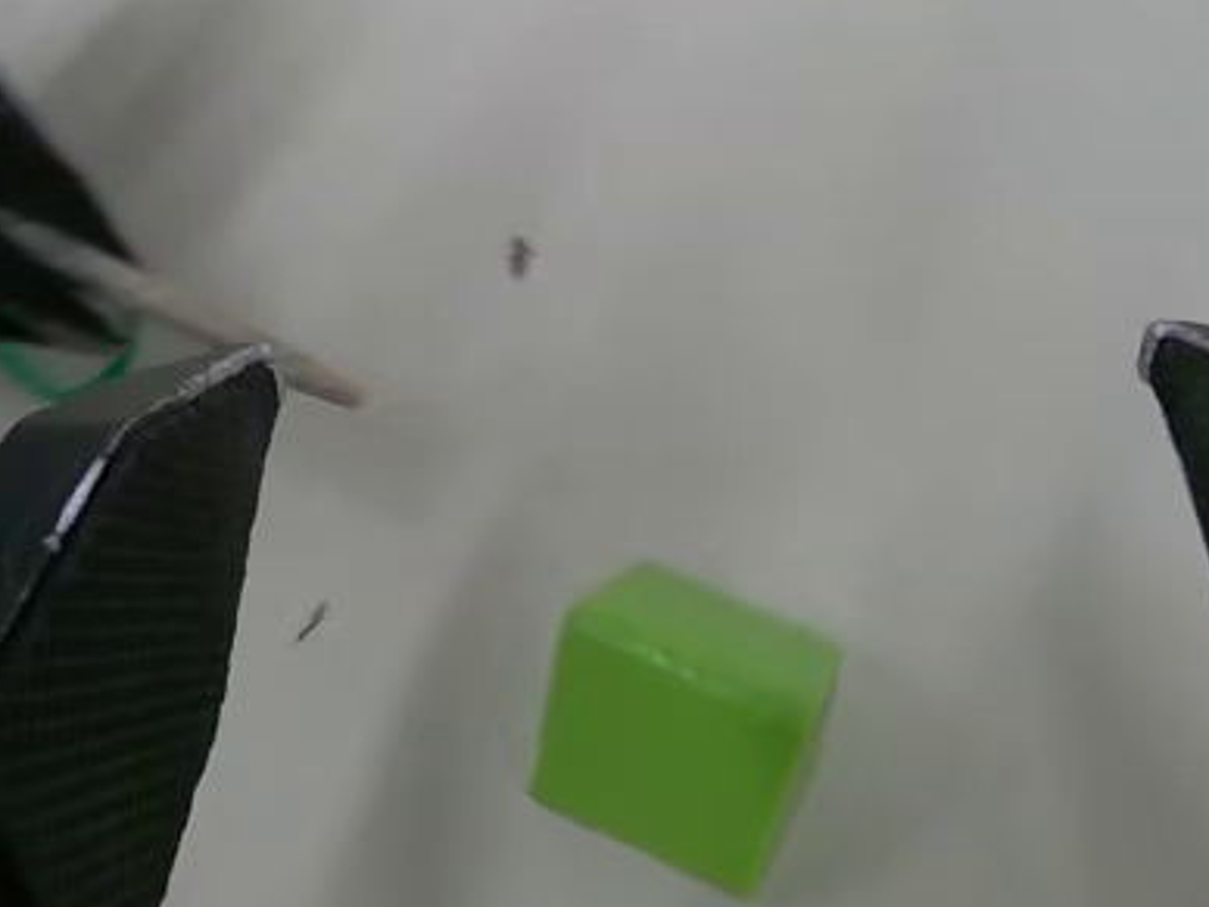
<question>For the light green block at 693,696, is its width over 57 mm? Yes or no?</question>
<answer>no</answer>
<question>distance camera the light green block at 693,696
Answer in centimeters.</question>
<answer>12.7</answer>
